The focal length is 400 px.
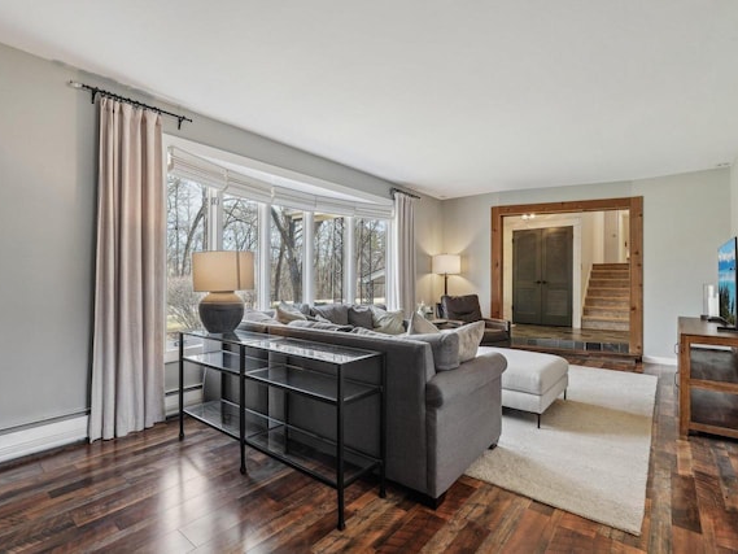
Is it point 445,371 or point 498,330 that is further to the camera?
point 498,330

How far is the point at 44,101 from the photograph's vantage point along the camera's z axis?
2.60 meters

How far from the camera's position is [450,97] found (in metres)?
3.00

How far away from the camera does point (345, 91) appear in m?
2.92

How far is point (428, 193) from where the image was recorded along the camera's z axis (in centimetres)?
647

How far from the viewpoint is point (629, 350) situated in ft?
17.8

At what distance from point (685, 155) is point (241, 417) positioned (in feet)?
16.7

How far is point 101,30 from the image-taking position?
88.2 inches

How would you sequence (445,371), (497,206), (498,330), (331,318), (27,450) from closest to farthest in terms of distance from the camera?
(445,371), (27,450), (331,318), (498,330), (497,206)

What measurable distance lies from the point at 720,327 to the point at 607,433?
139cm

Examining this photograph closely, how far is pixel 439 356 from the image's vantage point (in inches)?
84.4

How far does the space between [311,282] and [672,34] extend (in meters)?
3.77

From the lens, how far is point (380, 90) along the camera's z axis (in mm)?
2892

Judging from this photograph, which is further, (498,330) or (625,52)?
(498,330)

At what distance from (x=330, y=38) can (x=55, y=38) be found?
1590 millimetres

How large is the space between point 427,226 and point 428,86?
12.4 feet

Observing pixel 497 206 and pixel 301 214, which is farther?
pixel 497 206

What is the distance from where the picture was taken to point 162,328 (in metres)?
3.08

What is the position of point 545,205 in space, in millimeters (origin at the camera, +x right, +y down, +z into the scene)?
(2635, -1065, 5937)

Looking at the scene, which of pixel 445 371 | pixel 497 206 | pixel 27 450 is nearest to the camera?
pixel 445 371

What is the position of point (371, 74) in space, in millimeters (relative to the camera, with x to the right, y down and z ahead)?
(19, -1352, 2676)

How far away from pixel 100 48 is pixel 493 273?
5.51 m

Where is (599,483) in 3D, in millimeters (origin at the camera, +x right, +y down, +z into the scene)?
(1256, 1121, 2159)
